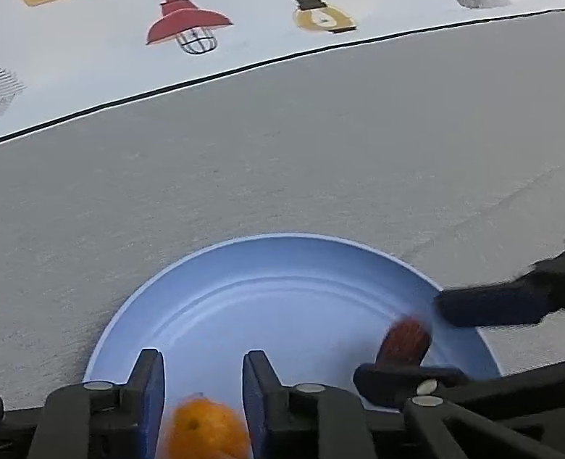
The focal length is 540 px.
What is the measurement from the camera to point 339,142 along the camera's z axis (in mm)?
380

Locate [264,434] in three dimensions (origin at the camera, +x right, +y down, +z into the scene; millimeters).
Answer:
(-3, 40, 100)

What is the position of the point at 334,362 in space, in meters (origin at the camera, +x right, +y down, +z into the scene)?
(0.026, 0.065, 0.260)

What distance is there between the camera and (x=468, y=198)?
362 millimetres

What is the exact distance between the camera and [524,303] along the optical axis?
0.18 meters

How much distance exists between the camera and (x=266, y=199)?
33.3 centimetres

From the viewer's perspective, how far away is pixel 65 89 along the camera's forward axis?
1.230 feet

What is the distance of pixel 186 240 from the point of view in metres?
0.30

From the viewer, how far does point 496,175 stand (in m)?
0.38

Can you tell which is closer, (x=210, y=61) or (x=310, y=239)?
(x=310, y=239)

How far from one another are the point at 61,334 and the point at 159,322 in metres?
0.05

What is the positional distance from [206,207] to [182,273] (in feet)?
0.24

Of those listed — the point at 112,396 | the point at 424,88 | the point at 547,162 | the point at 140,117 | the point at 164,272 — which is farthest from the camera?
the point at 424,88

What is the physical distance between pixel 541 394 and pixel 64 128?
33.4 cm

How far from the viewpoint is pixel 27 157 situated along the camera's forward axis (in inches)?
12.87

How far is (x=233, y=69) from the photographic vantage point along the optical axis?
16.59 inches

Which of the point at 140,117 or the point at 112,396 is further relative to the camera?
the point at 140,117

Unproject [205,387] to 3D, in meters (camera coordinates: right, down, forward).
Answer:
(-0.035, 0.073, 0.240)

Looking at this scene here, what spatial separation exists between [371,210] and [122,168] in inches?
6.37

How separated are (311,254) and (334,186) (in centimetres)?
7.9

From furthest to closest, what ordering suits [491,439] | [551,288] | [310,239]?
[310,239]
[551,288]
[491,439]

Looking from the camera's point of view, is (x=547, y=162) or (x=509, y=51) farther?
(x=509, y=51)

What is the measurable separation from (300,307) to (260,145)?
5.28 inches
